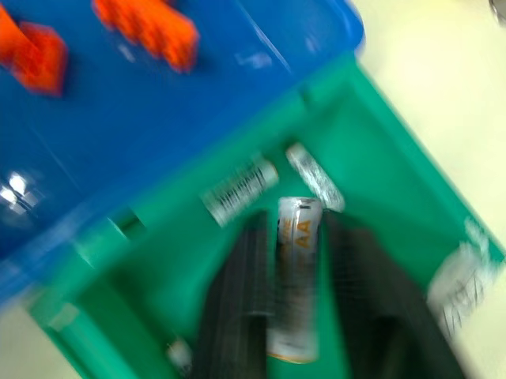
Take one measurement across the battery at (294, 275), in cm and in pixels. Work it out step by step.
Physical span ~ 4.9 cm
Endpoints: (292, 361), (297, 196)
Span in pixels = sqrt((297 - 292)**2 + (361 - 196)**2) = 165 px
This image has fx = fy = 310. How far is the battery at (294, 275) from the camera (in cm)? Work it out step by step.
Distance from the camera = focal length * physical span / span in pixels = 310 * 4.9 / 165 = 9.2 cm
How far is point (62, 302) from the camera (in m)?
0.113
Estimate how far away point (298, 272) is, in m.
0.094
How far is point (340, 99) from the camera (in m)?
0.153
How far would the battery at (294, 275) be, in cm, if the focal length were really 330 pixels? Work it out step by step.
Distance from the camera = focal length * physical span / span in pixels = 330 * 4.9 / 165 = 9.8 cm
